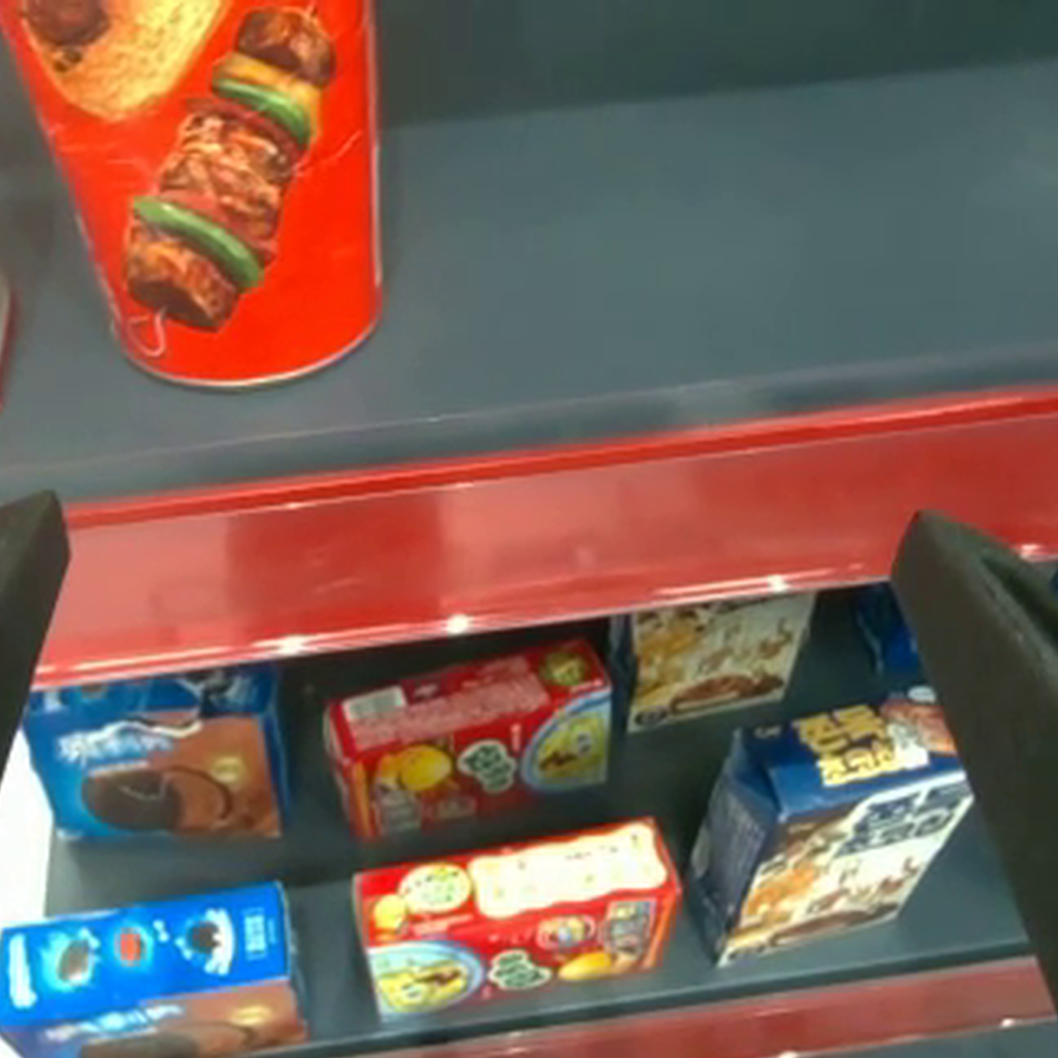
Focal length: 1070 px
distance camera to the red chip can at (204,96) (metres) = 0.180
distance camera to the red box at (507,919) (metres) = 0.457
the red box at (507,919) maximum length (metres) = 0.138
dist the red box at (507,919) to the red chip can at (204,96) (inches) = 14.3
